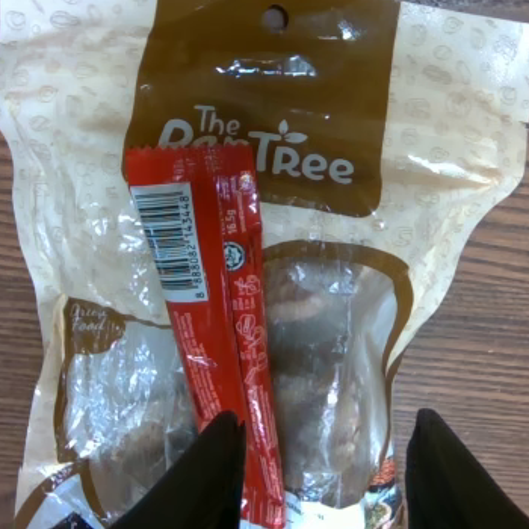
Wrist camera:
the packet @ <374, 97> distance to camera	6 inches
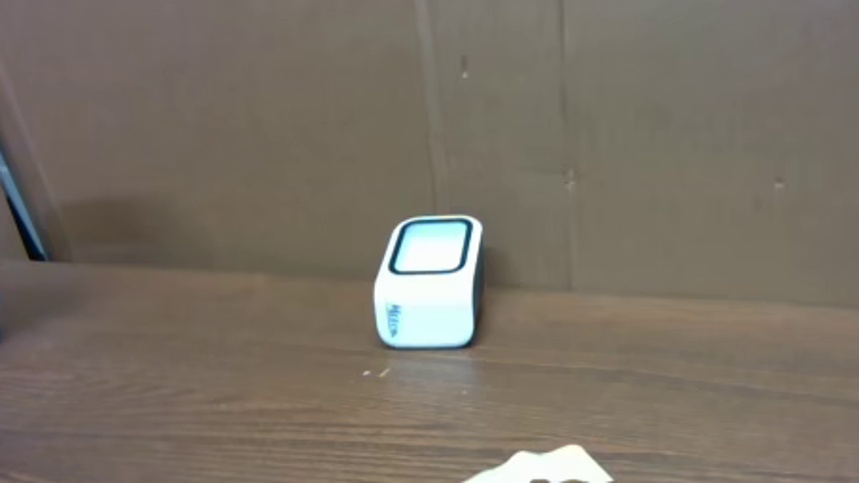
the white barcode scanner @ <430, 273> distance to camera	22 inches
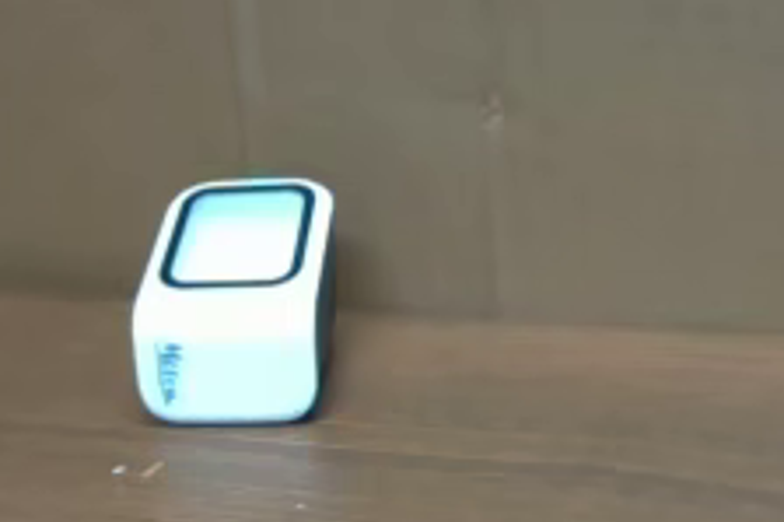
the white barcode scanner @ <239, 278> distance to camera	22 inches
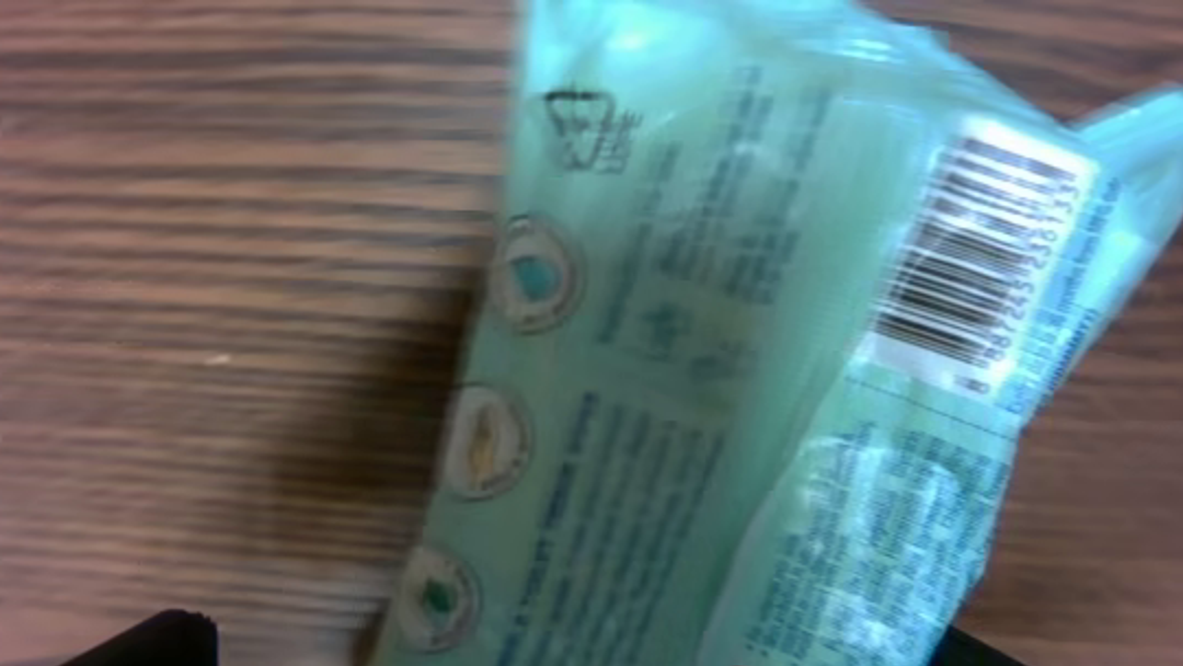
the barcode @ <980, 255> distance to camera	3 inches
